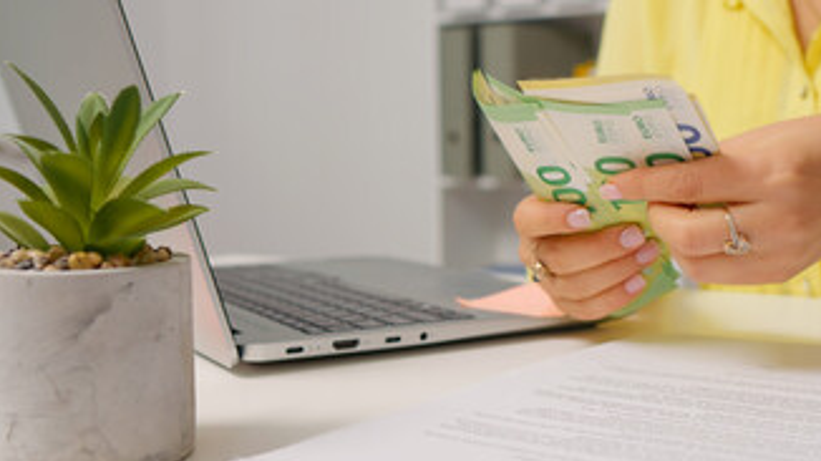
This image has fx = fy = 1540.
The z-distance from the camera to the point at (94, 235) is 587 mm.
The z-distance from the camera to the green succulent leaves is 582 mm.
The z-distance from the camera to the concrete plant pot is 572 mm.
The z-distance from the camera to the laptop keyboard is 916 mm.
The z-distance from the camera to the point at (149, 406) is 591 mm.
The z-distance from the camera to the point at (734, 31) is 1175 mm.
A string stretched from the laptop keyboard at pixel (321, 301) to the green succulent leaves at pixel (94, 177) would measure 341 mm.
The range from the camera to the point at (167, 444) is 601 mm.
